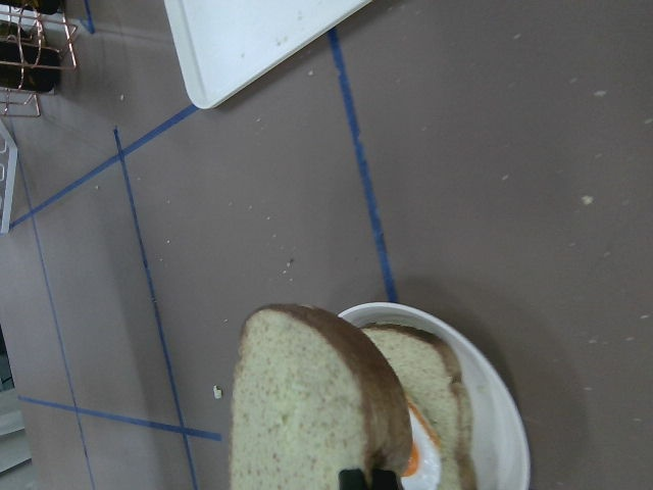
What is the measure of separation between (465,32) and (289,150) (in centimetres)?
18.9

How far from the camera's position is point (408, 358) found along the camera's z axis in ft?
1.179

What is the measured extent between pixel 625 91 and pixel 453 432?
0.250 meters

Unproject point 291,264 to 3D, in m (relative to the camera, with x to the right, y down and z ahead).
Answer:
(-0.036, 0.021, 0.468)

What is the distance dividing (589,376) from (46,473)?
123.4cm

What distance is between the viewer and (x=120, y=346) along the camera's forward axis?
0.743m

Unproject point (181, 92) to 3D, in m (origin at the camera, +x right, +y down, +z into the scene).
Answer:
(-0.170, -0.175, 0.546)

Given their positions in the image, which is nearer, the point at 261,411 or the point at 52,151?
the point at 261,411

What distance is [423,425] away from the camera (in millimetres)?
356

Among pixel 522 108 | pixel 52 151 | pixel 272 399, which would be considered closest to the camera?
pixel 272 399

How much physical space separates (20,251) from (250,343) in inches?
40.24

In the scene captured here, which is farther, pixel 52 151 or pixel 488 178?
pixel 52 151

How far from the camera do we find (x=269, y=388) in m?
0.172

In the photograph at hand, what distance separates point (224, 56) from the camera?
481mm

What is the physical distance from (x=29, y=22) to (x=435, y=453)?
850mm

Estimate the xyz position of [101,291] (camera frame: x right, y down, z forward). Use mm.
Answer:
(-364, 77, 759)

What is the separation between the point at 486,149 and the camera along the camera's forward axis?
1.069 feet

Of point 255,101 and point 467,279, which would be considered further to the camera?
point 255,101

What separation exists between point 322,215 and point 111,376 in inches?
21.82

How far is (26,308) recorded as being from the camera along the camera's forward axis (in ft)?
3.356

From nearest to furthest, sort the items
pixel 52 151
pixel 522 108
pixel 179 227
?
1. pixel 522 108
2. pixel 179 227
3. pixel 52 151

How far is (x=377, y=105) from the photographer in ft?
1.238

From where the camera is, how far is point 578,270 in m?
0.298
